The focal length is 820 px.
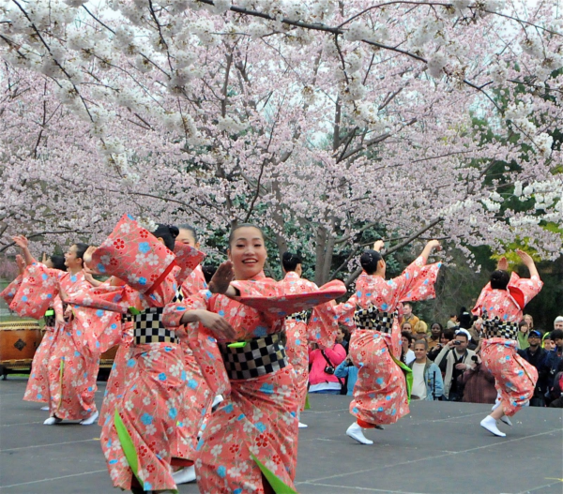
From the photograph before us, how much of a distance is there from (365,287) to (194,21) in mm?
3176

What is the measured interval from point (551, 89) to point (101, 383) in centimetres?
923

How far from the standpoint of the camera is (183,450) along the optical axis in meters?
5.34

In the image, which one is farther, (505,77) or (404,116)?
(404,116)

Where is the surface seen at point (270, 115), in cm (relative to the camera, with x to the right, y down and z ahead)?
(-18, -224, 1403)

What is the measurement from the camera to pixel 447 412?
9.36 metres

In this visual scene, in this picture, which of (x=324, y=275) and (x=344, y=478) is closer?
(x=344, y=478)

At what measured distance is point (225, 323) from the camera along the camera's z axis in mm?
3305

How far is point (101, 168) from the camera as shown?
1444cm

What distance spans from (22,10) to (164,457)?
8.45ft

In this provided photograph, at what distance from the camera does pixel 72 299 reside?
480cm

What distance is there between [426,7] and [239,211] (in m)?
4.49

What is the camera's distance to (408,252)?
2247 centimetres

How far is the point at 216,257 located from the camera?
1658cm

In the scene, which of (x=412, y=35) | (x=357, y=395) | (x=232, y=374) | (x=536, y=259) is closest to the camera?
(x=232, y=374)

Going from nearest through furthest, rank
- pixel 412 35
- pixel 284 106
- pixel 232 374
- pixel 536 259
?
1. pixel 232 374
2. pixel 412 35
3. pixel 284 106
4. pixel 536 259

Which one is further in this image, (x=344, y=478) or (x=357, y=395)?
(x=357, y=395)

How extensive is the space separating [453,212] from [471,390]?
4144mm

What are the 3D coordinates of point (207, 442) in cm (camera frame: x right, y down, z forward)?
(-32, 86, 360)

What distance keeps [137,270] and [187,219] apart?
10.3 meters

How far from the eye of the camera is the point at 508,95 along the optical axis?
15305mm

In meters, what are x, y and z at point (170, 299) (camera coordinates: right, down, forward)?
(-0.67, 0.32, 4.93)

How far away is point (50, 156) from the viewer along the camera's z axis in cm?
1521
